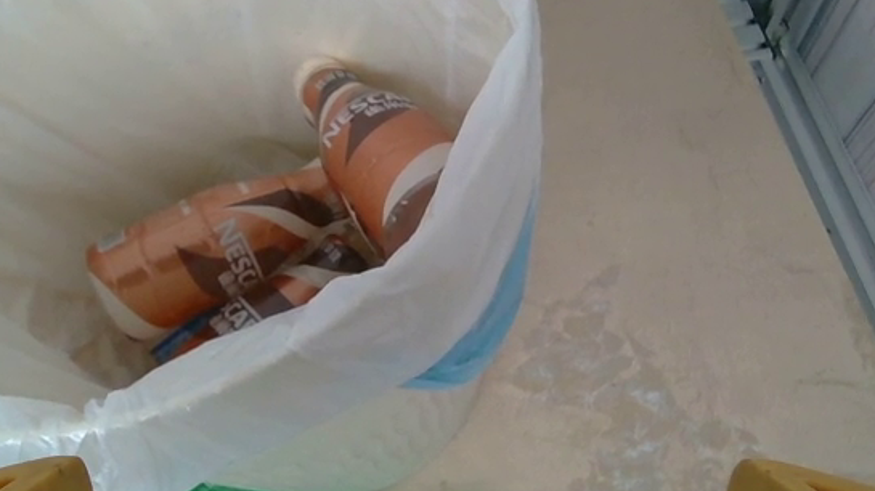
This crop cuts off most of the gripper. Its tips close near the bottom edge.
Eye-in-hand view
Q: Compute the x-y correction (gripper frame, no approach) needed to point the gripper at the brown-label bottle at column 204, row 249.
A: Left: 10.3 cm, down: 6.5 cm.
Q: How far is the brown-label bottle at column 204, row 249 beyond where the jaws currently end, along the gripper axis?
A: 21.7 cm.
